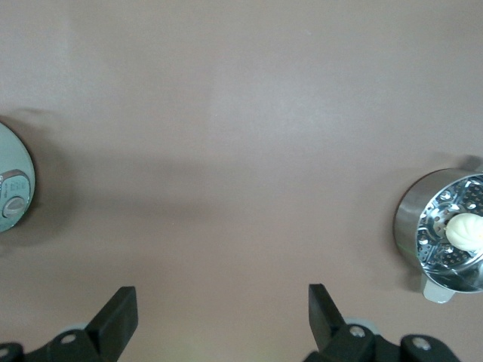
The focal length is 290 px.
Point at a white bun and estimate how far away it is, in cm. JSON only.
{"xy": [463, 229], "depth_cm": 57.5}
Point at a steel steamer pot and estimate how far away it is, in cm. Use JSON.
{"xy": [411, 219], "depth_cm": 57.7}
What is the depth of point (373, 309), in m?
0.65
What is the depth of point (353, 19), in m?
0.55
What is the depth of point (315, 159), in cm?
59.3
